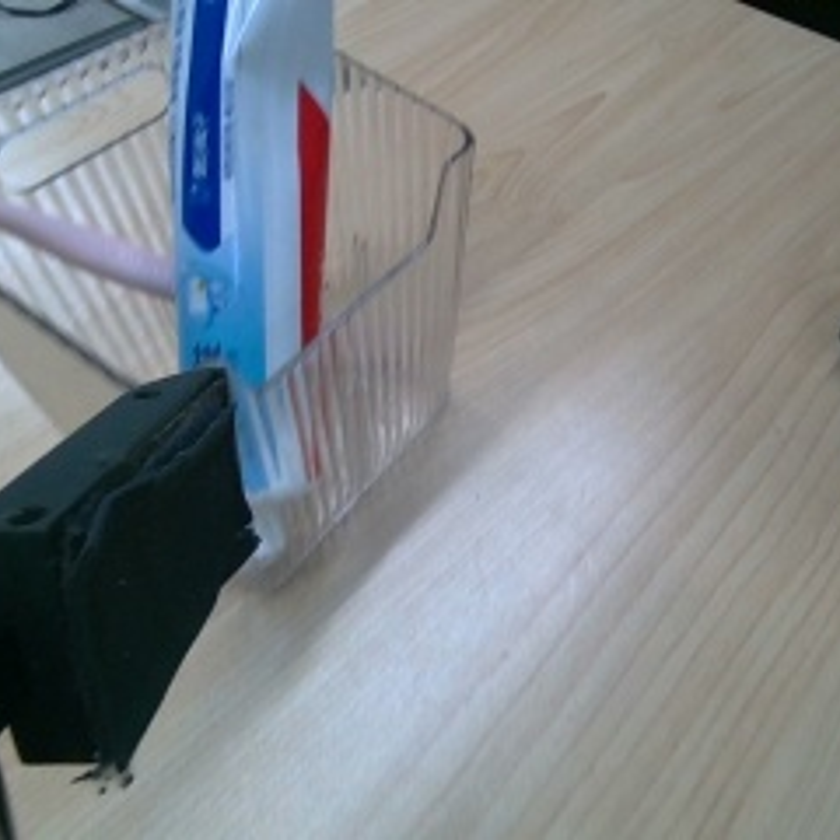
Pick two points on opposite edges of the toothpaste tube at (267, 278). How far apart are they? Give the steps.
Real size: about 3.6 cm
Edge pixels: (180, 278), (320, 278)
Apparent size = 320 - 180 = 140 px
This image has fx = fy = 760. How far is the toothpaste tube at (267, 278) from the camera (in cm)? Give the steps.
Distance = focal length * real size / apparent size = 760 * 3.6 / 140 = 19.5 cm
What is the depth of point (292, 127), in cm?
19.7
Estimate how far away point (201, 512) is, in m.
0.088
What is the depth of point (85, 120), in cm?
20.3
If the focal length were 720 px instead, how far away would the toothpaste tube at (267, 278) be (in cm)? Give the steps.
Distance = focal length * real size / apparent size = 720 * 3.6 / 140 = 18.5 cm
